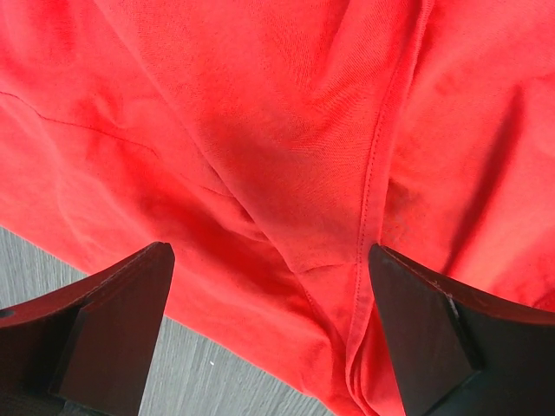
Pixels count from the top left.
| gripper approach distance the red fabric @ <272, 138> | 0.031m. |
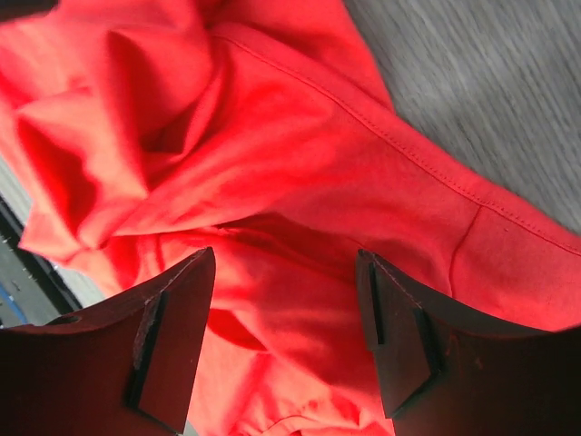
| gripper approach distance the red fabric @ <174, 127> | 0.040m. |
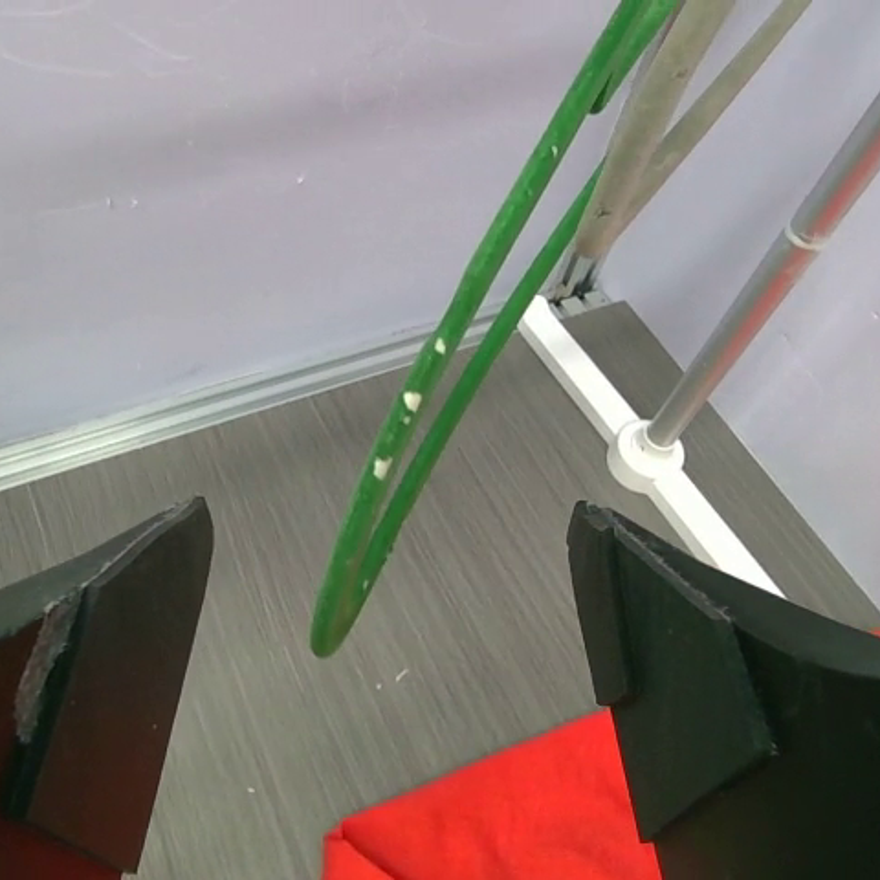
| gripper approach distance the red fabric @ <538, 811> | 0.027m. |
